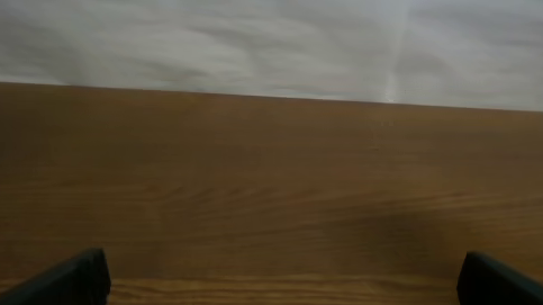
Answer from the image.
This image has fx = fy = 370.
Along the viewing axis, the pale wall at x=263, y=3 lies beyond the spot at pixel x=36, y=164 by 14.5 cm.
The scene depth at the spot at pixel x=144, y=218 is 36.3 cm.
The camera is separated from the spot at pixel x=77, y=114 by 53.8 cm.
